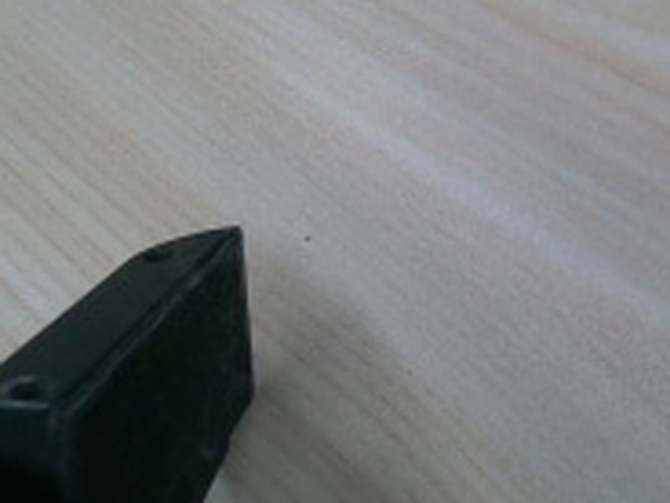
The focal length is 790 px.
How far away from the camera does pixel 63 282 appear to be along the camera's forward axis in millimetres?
119

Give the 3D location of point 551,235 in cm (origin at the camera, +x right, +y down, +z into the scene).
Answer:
(3.0, -0.2, 10.9)

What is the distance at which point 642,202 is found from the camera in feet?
0.355

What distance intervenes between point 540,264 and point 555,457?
0.026m

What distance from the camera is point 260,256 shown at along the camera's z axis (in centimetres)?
11.5

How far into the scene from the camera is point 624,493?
0.303 feet

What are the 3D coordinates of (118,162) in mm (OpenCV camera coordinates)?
(-31, -14, 126)

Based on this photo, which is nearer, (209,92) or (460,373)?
(460,373)

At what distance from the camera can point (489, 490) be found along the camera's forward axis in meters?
0.096

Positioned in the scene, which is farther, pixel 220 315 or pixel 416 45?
pixel 416 45

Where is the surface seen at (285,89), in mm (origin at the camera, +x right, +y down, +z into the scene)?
(-7, -26, 127)

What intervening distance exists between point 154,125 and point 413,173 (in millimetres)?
41

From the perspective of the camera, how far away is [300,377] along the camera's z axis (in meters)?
0.106

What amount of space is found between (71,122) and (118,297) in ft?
0.216

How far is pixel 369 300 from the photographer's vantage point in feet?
0.359

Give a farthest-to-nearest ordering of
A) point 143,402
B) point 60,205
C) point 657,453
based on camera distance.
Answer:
point 60,205 > point 657,453 > point 143,402

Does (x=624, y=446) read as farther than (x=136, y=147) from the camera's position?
No

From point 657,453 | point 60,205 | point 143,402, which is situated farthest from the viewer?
point 60,205

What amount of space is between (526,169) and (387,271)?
0.025m

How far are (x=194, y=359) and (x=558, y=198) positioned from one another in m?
0.058

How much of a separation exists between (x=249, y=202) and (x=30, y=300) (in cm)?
3.2

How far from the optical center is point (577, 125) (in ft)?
0.379

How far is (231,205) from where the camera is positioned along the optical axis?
120 mm
